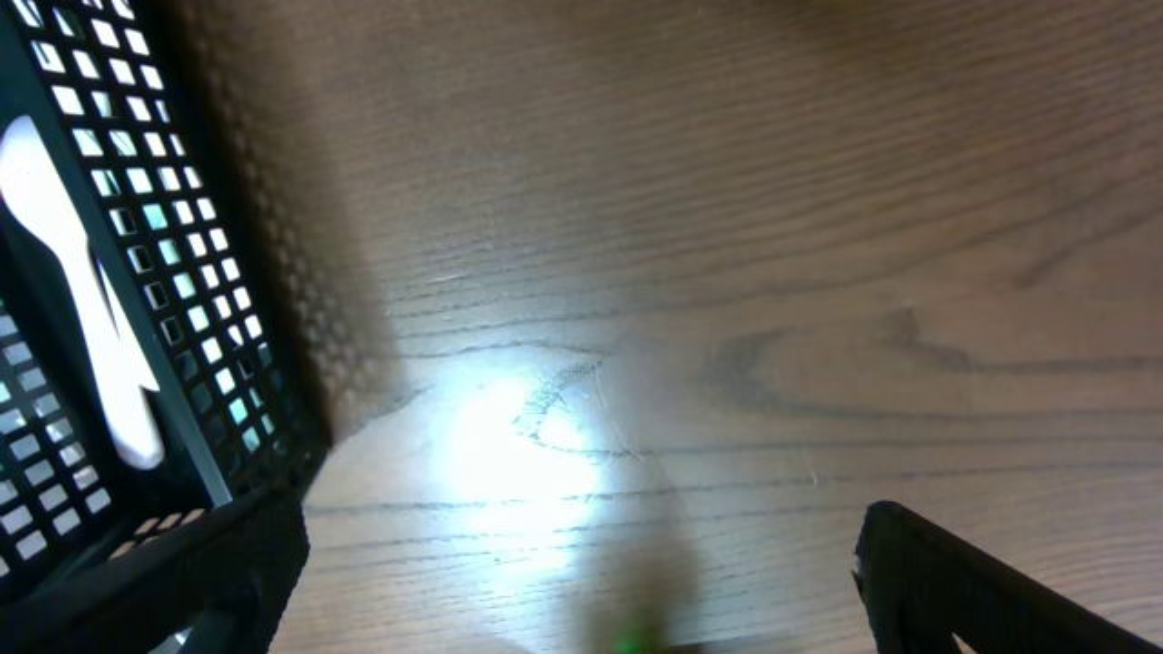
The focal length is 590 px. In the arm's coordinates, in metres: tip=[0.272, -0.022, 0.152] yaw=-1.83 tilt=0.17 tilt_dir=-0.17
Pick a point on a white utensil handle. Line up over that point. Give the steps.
White utensil handle: pixel (73, 273)
Where the gripper would land: (584, 305)
Error right in the picture ≈ -0.219 m
Error up in the picture ≈ 0.015 m
Picture right, in the arm's axes = (cos(yaw), sin(yaw)) = (cos(-1.83), sin(-1.83)) = (-0.256, -0.967)
Picture up, in the arm's axes = (-sin(yaw), cos(yaw)) = (0.967, -0.256)
Move = error right · picture right + error up · picture up = -0.219 · (-0.256, -0.967) + 0.015 · (0.967, -0.256) = (0.071, 0.208) m
New position = tip + move = (0.272, -0.022) + (0.071, 0.208) = (0.343, 0.186) m
Distance to move = √(0.071² + 0.208²) = 0.220 m
Lined up already (within 0.02 m)? 0.220 ≥ 0.02, so no
